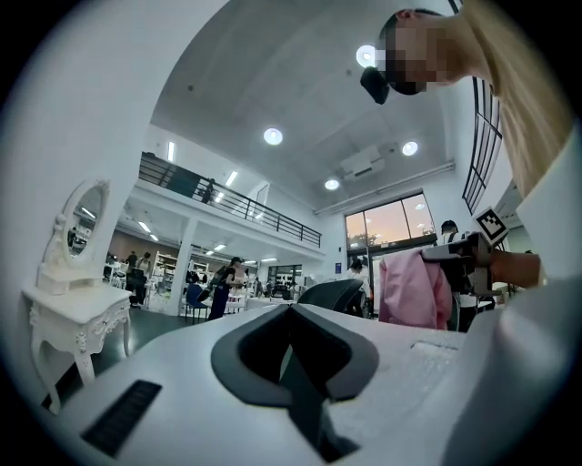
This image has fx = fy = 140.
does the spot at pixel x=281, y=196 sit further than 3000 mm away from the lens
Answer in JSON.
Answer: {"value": true}
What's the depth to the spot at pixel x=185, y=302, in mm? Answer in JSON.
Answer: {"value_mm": 2967}
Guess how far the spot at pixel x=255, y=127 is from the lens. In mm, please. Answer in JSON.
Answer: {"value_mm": 4348}
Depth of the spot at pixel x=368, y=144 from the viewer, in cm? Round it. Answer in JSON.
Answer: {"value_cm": 444}
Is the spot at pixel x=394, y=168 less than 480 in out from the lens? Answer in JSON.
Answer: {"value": true}
